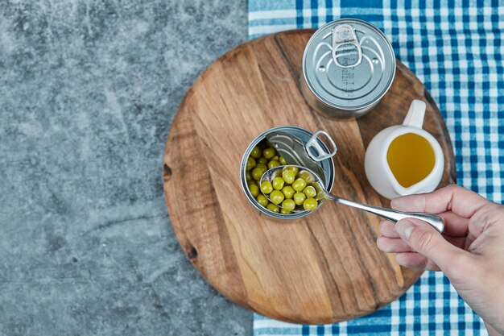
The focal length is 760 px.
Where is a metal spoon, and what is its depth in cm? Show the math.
Pixel: (351, 203)
Edges: (264, 174), (443, 227)
Apparent span = √((443 - 264)² + (227 - 174)²) = 187 px
Real span ≈ 15.1 cm
Distance = focal length · real span / apparent span = 760 · 15.1 / 187 = 61.4 cm
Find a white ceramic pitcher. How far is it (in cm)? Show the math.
Pixel: (382, 163)
Edges: (384, 196), (424, 102)
Apparent span = √((424 - 384)² + (196 - 102)²) = 102 px
Real span ≈ 8.4 cm
Distance = focal length · real span / apparent span = 760 · 8.4 / 102 = 62.6 cm
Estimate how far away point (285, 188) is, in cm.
63.8
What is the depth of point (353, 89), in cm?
64.1
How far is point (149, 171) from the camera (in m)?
0.813
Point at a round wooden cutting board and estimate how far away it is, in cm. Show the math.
Pixel: (262, 245)
Edges: (226, 54), (340, 320)
Apparent span = √((340 - 226)² + (320 - 54)²) = 289 px
Real span ≈ 25.5 cm
Distance = focal length · real span / apparent span = 760 · 25.5 / 289 = 67.1 cm
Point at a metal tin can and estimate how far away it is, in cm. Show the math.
Pixel: (347, 68)
Edges: (324, 115), (369, 23)
Apparent span = √((369 - 324)² + (115 - 23)²) = 102 px
Real span ≈ 8.6 cm
Distance = focal length · real span / apparent span = 760 · 8.6 / 102 = 64.1 cm
